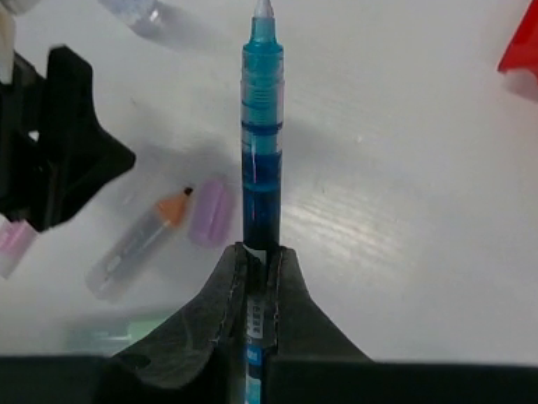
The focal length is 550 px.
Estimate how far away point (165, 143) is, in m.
0.41
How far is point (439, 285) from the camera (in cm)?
33.6
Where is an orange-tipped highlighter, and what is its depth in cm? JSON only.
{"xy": [120, 264], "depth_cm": 39.0}
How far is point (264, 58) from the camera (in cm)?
11.8
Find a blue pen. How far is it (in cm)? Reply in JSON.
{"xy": [263, 53], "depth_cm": 11.8}
